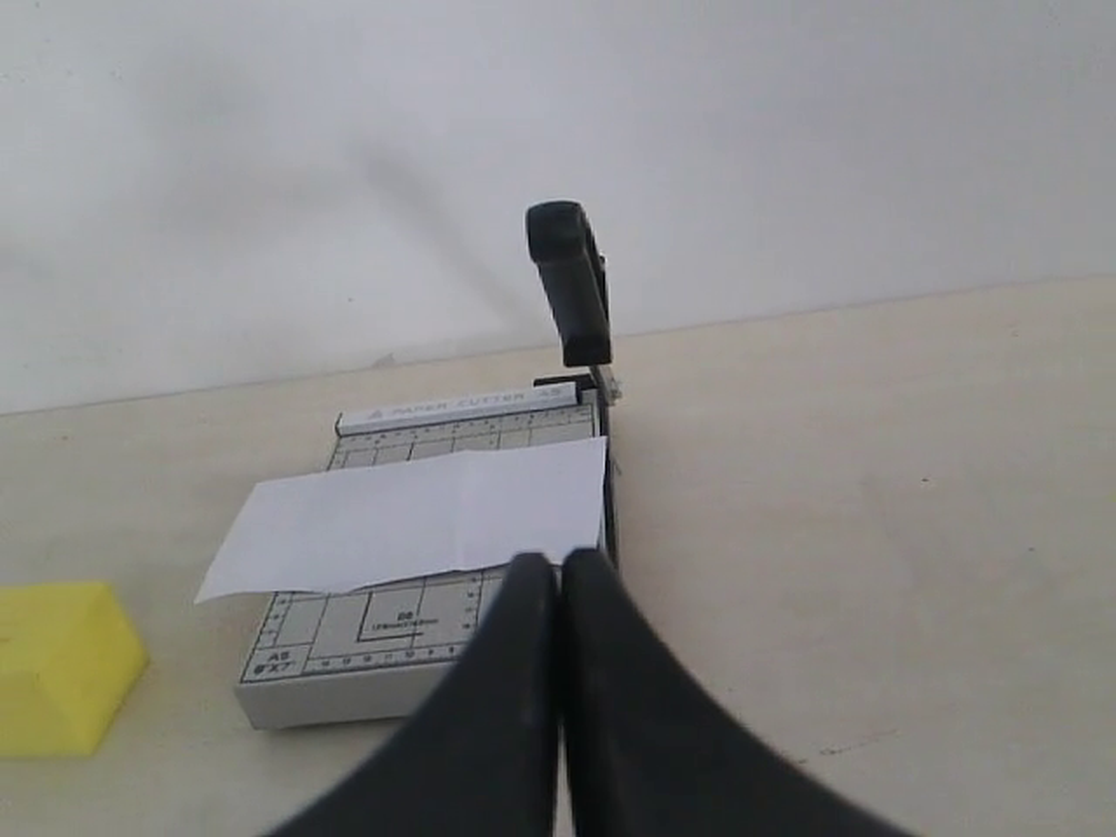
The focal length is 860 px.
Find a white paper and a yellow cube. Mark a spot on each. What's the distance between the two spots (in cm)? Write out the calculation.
White paper: pixel (342, 530), depth ≈ 48.2 cm
Yellow cube: pixel (72, 649), depth ≈ 42.0 cm
Gap in the image plane ≈ 12.3 cm
Depth gap = 48.2 − 42.0 = 6.2 cm
Total distance = √(gap in the image plane² + depth gap²) = √(12.3² + 6.2²) = 13.8 cm
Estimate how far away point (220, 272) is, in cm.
68.4
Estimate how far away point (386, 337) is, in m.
0.710
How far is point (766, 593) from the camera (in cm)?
44.1
